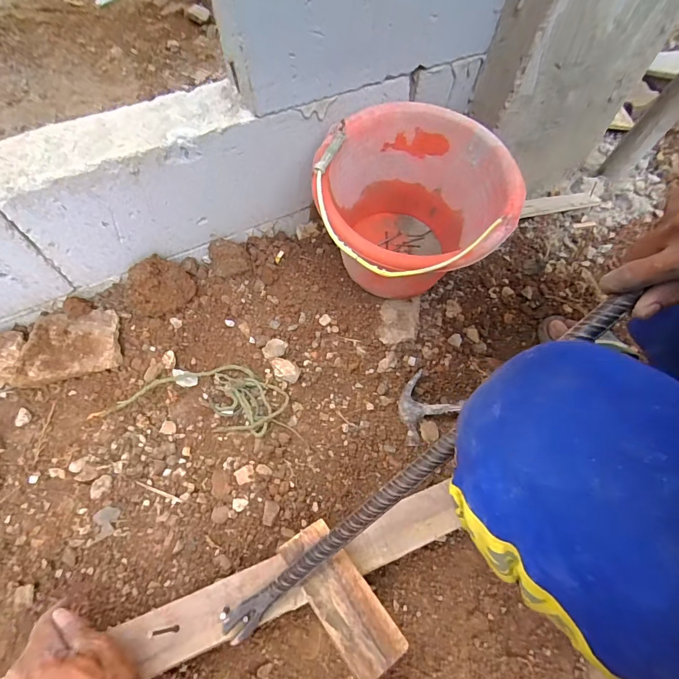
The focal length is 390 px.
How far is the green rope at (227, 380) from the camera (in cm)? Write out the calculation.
Edges: (87, 417), (303, 440)
Physical span: about 32.9 cm
Span in pixels = sqrt((303 - 87)^2 + (440 - 417)^2) = 217 px
Distance = focal length * physical span / span in pixels = 390 * 32.9 / 217 = 59.1 cm
